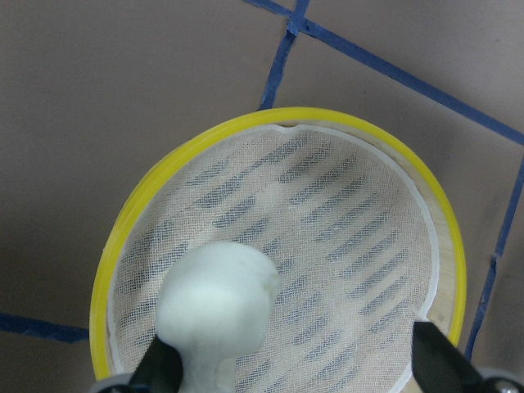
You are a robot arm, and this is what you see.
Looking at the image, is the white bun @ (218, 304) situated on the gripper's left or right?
Hmm, left.
